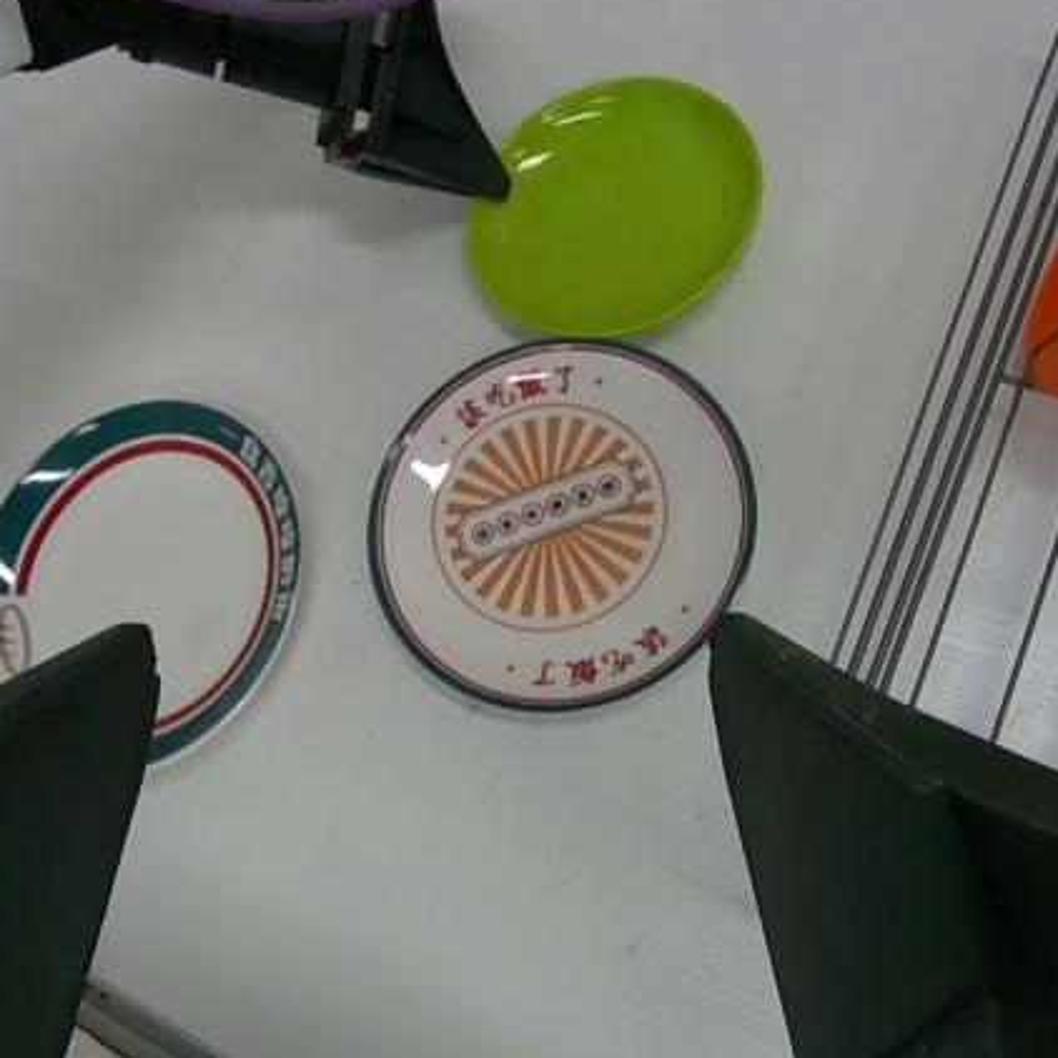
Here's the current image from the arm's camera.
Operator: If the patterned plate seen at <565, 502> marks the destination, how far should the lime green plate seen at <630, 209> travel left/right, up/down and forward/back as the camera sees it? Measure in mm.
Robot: 38 millimeters to the left, 150 millimeters down, 45 millimeters back
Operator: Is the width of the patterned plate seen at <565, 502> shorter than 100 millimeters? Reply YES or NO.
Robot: NO
